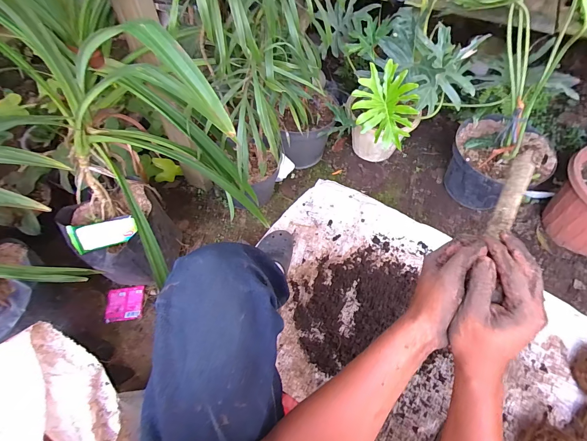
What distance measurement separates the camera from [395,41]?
2.433 ft

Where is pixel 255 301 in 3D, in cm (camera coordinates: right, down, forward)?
(-4.7, 9.8, 37.6)

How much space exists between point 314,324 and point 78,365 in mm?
519

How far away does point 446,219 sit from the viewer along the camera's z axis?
1.00m

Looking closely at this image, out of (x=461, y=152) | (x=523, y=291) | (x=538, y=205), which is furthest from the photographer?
(x=538, y=205)

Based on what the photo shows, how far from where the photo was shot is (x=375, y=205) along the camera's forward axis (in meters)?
1.02

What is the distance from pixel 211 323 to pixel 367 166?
915 mm

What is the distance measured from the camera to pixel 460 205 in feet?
3.35

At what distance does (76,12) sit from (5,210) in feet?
1.52

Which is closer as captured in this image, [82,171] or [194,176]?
[82,171]

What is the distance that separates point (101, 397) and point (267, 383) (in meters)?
0.26

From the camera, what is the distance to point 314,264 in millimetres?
906

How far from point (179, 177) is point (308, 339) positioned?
65.4 centimetres

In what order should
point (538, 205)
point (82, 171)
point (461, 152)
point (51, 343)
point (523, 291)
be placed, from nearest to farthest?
1. point (523, 291)
2. point (51, 343)
3. point (82, 171)
4. point (461, 152)
5. point (538, 205)

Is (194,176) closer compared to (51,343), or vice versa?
(51,343)

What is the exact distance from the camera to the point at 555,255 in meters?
0.94

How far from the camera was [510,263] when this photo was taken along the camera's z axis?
0.32m

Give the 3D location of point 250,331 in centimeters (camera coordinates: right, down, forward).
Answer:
(-5.1, 13.0, 36.3)

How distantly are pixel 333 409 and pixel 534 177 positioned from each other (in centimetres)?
86.0

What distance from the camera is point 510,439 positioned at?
70.0cm

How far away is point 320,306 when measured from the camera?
831mm

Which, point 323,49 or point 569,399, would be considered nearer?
point 569,399

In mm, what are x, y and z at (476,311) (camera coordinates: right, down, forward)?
(192, 95, 325)
